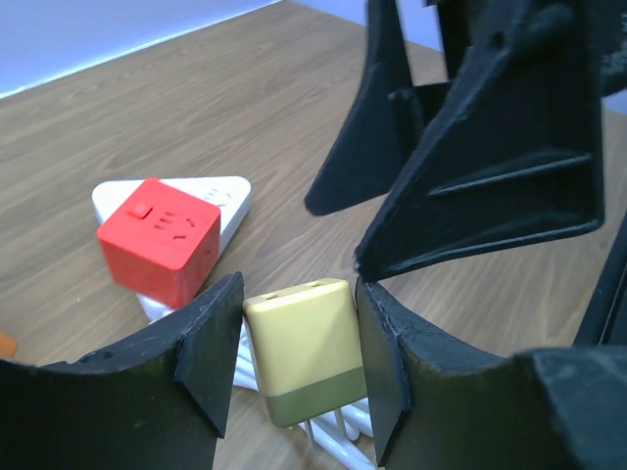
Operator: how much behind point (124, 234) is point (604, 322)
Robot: 7.9 cm
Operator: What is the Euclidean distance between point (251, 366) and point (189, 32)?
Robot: 64.3 cm
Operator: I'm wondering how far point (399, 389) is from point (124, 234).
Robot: 21.2 cm
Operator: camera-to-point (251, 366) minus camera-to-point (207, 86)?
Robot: -30.0 cm
